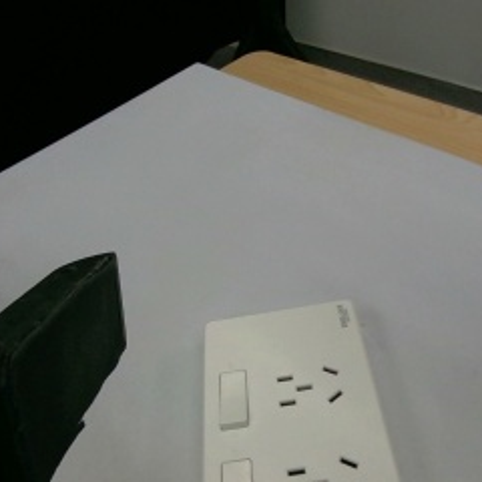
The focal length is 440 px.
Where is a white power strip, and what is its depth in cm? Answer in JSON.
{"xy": [296, 426], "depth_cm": 20.4}
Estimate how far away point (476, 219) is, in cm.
30.9
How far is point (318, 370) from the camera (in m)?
0.221
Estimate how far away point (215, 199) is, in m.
0.363
